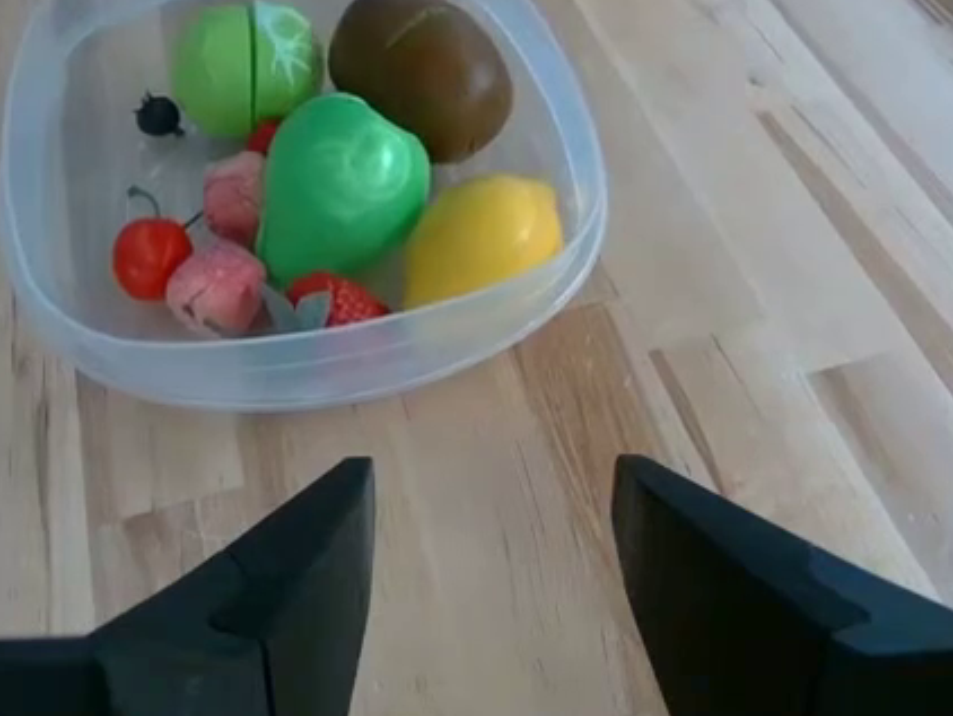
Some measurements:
Q1. How do I reposition the tool tip sideways and up or down so it's aimed at the kiwi in meters?
A1. I'd say 0.016 m left and 0.062 m up.

Q2. How do I reposition the tool tip sideways and up or down so it's aimed at the produce in meters?
A2. I'd say 0.038 m left and 0.031 m up.

Q3. Is the lemon within a radius of 0.06 m around the gripper fingertips?
A3. nope

Q4. Guess how far the kiwi is from the lens. Report lengths in meters.
A4. It's roughly 0.229 m from the lens.

Q5. Determine the axial distance between the fingertips and the produce. Report lengths in meters.
A5. The produce is 0.120 m ahead.

